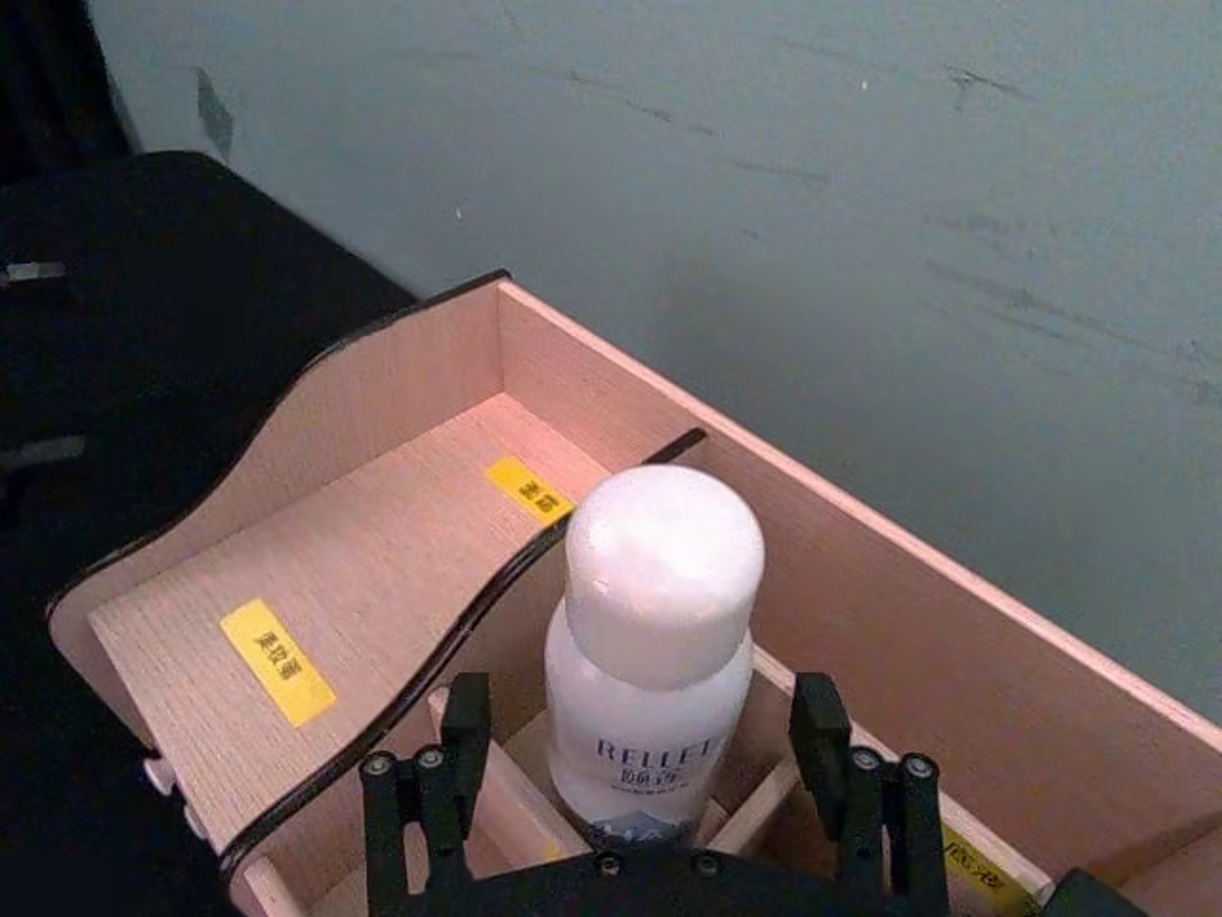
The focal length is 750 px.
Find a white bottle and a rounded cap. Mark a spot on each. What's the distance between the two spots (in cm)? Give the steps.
White bottle: pixel (646, 654), depth ~ 13.0 cm
Rounded cap: pixel (663, 549), depth ~ 12.7 cm
Difference in the image plane ~ 1.9 cm
Depth difference = 13.0 - 12.7 = 0.3 cm
Straight-line distance = sqrt(difference in the image plane**2 + depth difference**2) = sqrt(1.9**2 + 0.3**2) = 1.9 cm
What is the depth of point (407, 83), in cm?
42.5
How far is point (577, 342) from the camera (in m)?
0.269
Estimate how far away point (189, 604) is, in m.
0.242
